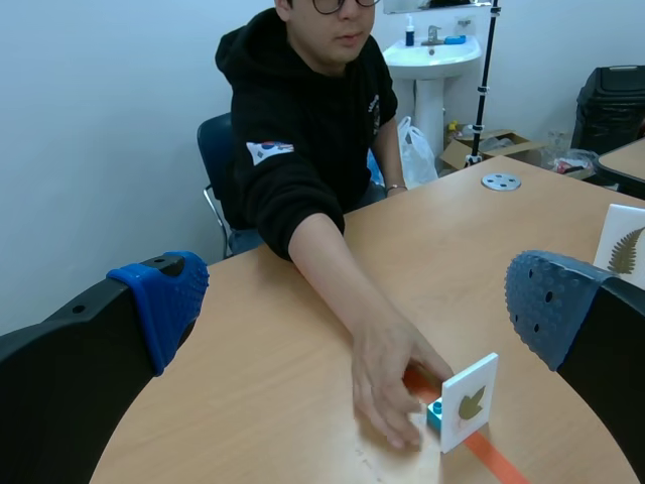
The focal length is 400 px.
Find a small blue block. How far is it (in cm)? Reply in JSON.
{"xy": [433, 410], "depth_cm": 38.1}
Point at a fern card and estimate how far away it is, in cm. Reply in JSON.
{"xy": [621, 247], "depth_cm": 50.8}
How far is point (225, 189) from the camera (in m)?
0.974
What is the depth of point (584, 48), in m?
2.045
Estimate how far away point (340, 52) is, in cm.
62.7
